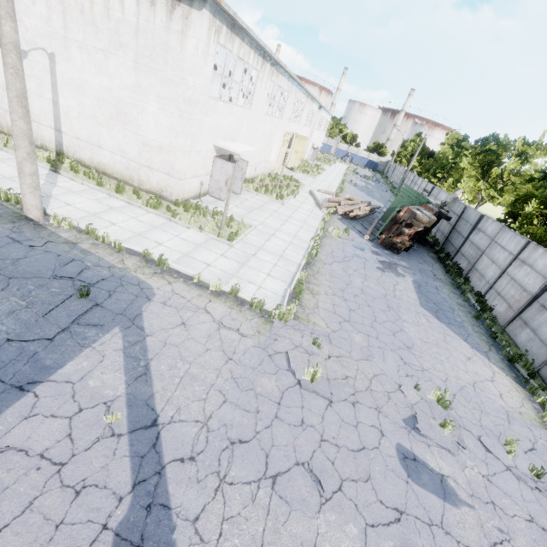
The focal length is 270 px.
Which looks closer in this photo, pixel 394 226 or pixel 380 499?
pixel 380 499

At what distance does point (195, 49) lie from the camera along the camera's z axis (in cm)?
1055

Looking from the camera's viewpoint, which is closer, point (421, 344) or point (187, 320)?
point (187, 320)

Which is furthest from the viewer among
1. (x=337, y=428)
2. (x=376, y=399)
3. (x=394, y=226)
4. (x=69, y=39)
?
(x=394, y=226)

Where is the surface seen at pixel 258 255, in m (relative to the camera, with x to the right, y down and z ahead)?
(-0.64, -0.75, 11.68)

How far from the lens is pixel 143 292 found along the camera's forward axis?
7676 millimetres

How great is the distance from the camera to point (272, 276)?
10570 millimetres

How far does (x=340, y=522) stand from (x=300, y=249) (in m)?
10.5

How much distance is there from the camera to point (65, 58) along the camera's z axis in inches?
475

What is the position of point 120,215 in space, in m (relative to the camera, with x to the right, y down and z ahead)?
(-6.15, -2.33, 11.02)

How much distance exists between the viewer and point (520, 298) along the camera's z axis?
12.6 meters

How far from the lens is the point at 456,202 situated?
22781 mm

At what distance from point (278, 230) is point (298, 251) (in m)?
2.28

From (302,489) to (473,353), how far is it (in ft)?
29.3

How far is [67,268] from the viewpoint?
7527mm

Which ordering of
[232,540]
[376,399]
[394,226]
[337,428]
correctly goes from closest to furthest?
[232,540] < [337,428] < [376,399] < [394,226]

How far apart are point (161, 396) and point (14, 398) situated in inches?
91.1

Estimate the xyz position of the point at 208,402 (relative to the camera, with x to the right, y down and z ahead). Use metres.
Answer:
(-1.31, 2.62, 5.57)

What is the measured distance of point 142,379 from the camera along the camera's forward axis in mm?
5543

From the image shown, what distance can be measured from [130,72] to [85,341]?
38.2 ft

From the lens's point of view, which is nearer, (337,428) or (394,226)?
(337,428)

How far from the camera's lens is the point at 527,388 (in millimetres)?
9234

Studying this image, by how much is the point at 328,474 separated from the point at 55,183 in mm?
14441
